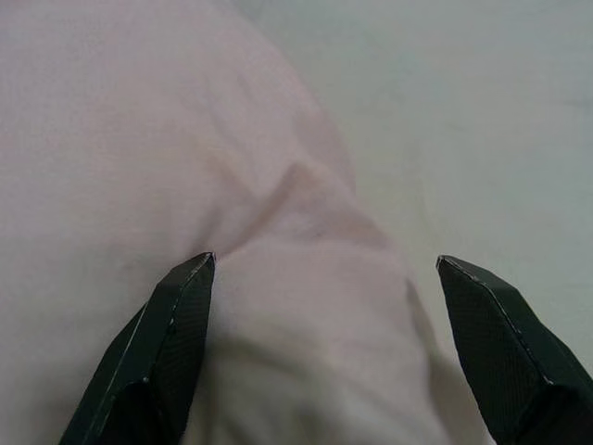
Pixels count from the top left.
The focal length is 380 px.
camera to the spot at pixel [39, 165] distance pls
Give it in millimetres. 90 millimetres
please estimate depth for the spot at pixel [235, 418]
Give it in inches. 3.8 inches
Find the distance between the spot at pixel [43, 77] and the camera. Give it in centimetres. 9.8 centimetres
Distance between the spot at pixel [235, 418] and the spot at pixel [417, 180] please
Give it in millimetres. 201 millimetres
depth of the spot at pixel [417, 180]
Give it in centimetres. 25.5 centimetres
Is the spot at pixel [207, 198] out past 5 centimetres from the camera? Yes
